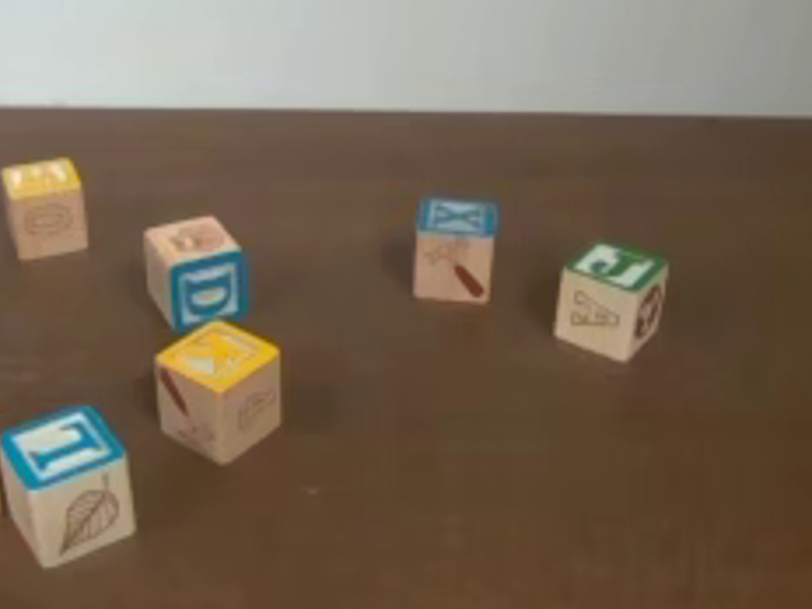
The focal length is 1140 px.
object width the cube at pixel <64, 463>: 3.7 cm
